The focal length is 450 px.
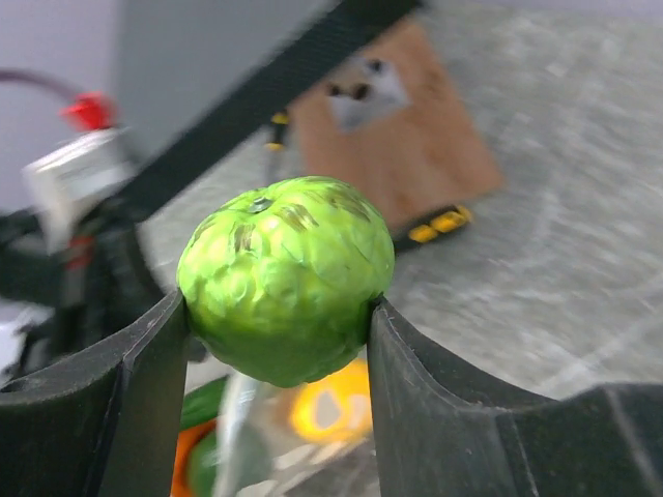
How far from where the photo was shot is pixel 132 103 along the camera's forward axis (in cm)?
38.3

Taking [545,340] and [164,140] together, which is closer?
[164,140]

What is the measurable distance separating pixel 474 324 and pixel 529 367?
62 millimetres

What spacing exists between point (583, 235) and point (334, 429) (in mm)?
306

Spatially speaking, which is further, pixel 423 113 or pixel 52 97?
pixel 52 97

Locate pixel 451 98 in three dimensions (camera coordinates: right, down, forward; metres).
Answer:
(0.151, -0.191, 0.583)

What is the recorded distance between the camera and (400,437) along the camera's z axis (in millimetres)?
91

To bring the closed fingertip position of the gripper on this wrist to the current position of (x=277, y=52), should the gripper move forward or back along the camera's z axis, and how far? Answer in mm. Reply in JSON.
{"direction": "forward", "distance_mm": 124}

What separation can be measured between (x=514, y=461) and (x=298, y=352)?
0.081 meters

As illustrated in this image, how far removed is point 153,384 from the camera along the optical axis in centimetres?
9.6

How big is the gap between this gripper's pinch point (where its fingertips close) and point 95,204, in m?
0.179

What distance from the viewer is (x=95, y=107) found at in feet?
0.833

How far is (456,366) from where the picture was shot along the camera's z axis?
0.291ft

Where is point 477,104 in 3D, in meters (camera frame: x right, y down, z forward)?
(0.182, -0.182, 0.578)

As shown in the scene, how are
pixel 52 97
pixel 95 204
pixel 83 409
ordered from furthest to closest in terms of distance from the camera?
pixel 52 97
pixel 95 204
pixel 83 409

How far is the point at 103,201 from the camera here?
274mm

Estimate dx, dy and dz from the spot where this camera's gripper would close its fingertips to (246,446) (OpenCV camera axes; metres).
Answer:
(-0.037, 0.105, 0.126)

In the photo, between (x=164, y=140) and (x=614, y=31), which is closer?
(x=164, y=140)

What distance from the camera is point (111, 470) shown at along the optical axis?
2.89 inches

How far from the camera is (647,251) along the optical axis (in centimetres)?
42.7

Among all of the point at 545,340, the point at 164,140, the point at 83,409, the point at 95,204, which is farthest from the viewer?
the point at 545,340

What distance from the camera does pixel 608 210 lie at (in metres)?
0.456

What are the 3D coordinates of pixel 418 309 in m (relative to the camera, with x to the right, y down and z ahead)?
(0.091, 0.065, 0.488)

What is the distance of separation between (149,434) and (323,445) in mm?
282

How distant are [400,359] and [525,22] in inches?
25.64

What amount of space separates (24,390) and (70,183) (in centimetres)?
21.0

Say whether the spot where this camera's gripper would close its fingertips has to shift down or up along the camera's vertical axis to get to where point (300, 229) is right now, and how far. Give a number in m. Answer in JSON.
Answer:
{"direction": "up", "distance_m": 0.023}
